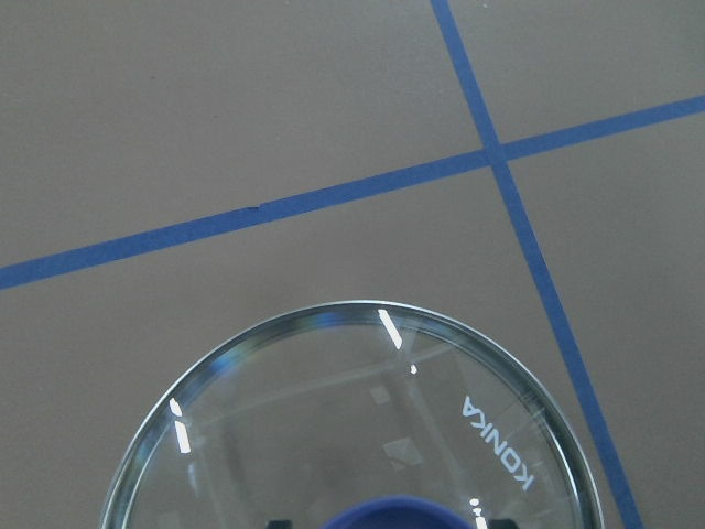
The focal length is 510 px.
What's the camera's distance to the surface at column 579, row 303?
Options: 0.057 meters | 0.275 meters | 0.126 meters | 0.026 meters
0.275 meters
The surface at column 94, row 138: more than 0.1 meters from the lens or not?
Options: Yes | No
Yes
What's the camera depth reading for the surface at column 12, row 272?
Options: 0.475 meters | 0.115 meters | 0.966 meters | 0.234 meters
0.234 meters
